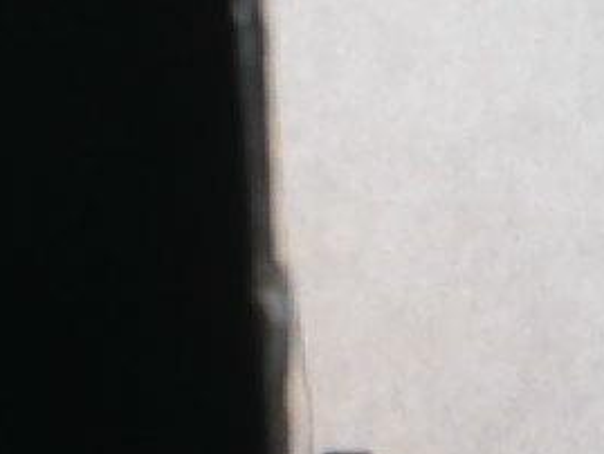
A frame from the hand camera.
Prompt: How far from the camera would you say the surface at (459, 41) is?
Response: 0.211m.

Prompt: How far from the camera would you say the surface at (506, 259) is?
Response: 0.225m.

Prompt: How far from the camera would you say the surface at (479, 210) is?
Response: 0.218m.

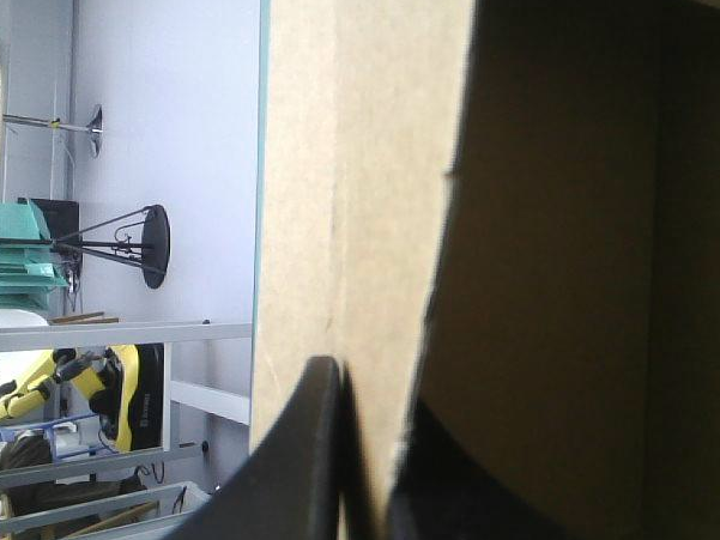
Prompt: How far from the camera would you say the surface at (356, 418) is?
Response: 0.093m.

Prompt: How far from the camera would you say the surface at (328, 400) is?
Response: 0.096m.

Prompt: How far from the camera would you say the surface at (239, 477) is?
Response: 0.077m.

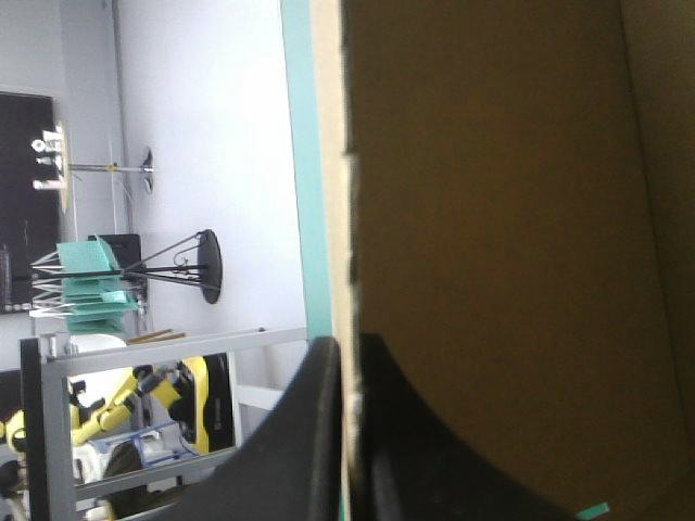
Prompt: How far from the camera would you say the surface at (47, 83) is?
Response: 4.431m.

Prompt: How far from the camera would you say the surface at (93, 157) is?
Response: 4.630m.

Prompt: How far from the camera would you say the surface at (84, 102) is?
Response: 4.598m.

